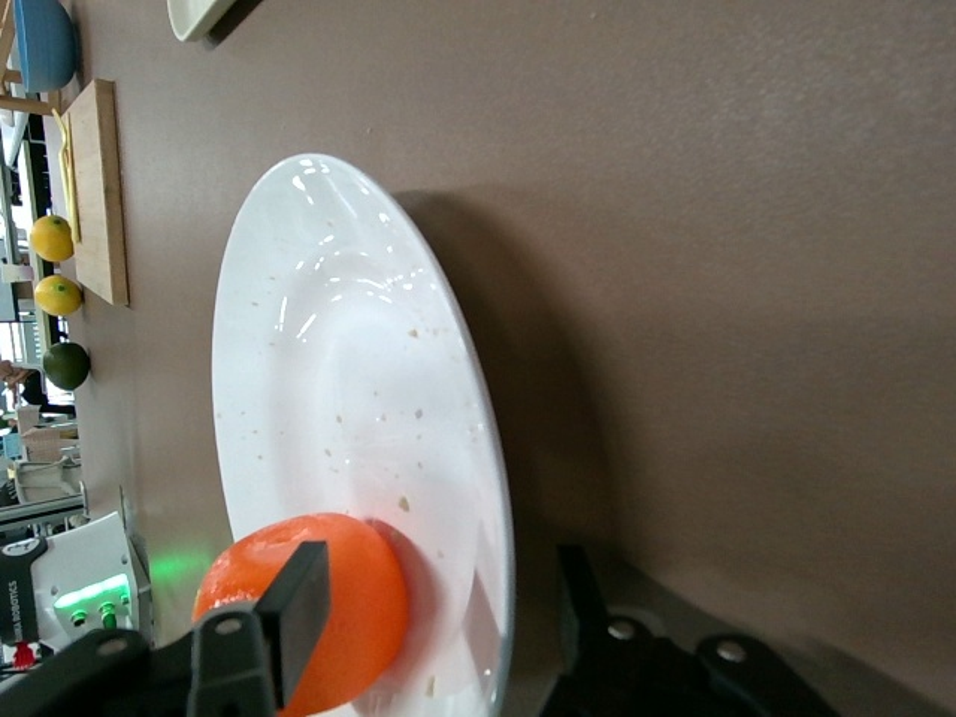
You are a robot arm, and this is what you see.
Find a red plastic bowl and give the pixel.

No red plastic bowl visible

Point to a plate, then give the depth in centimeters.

x=345, y=389, 24.2 centimetres

